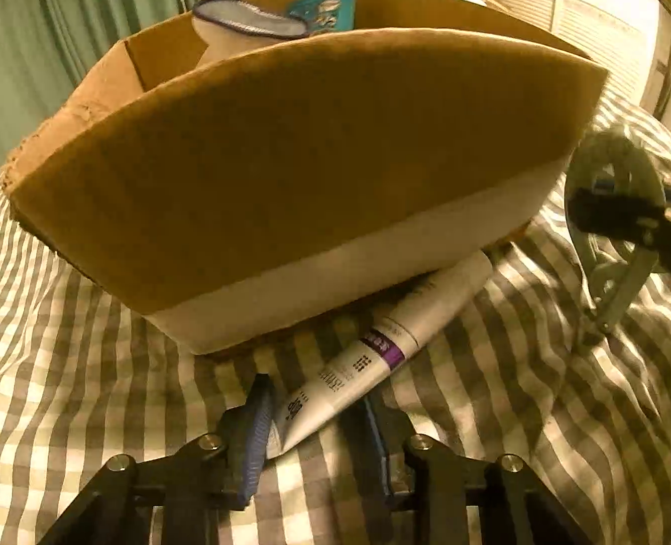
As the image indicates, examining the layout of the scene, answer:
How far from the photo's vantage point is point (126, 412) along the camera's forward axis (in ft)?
0.334

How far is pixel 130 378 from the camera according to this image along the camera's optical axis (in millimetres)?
115

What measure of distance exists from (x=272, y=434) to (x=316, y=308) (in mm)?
47

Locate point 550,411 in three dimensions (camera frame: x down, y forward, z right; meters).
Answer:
(0.055, 0.098, 0.093)

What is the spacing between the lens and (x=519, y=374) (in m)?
0.112

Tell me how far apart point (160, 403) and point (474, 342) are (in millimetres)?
139

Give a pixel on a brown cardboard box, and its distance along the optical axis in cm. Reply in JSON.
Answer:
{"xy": [306, 164], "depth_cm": 5.6}

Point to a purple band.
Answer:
(393, 355)

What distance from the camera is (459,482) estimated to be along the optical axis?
0.195 ft

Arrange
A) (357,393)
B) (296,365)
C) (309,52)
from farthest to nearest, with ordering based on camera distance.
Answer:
(296,365), (357,393), (309,52)

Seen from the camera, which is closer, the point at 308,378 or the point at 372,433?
the point at 372,433

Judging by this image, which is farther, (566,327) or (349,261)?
(566,327)

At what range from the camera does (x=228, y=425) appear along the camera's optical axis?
0.083 m

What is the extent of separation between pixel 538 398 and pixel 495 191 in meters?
0.086

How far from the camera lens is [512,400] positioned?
105 millimetres

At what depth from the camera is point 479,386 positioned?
111 mm

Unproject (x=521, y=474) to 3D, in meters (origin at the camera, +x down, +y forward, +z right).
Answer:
(0.053, 0.060, 0.053)

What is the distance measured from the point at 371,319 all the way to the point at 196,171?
0.334 feet

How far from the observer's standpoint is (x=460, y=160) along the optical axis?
7.1 cm
